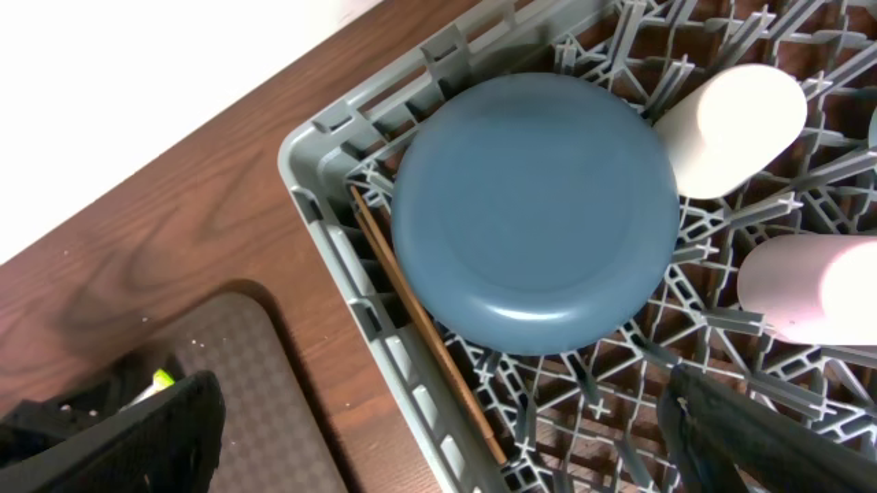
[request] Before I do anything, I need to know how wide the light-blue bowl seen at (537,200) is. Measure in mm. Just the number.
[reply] 177
